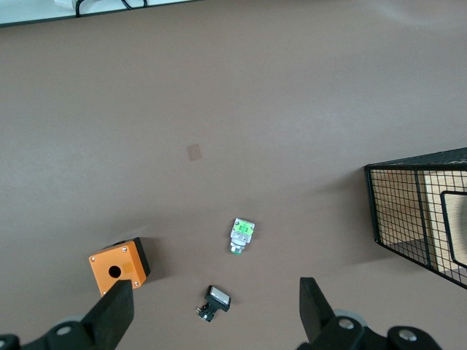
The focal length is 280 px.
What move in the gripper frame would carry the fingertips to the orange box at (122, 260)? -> left 18.6 cm, down 10.8 cm, forward 31.2 cm
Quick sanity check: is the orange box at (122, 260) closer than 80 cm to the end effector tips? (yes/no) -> yes
